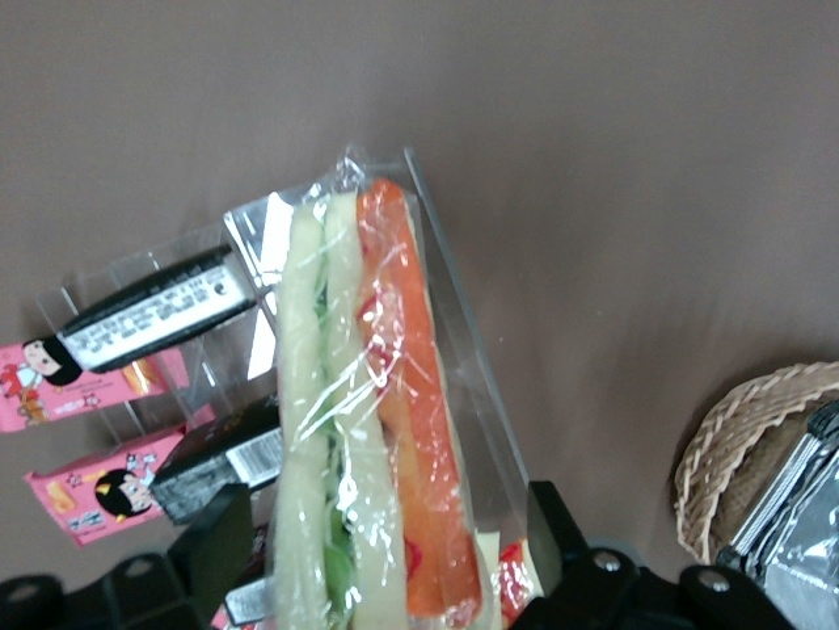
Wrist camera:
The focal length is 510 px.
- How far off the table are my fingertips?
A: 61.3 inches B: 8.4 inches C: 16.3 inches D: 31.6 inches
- B
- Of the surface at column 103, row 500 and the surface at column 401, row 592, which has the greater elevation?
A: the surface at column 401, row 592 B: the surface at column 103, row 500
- A
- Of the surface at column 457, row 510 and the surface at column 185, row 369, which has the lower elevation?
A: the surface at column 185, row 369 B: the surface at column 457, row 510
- A
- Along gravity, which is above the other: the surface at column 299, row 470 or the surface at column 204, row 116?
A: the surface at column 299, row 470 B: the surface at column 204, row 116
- A
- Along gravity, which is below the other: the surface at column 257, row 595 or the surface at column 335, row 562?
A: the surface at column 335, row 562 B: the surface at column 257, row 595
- B
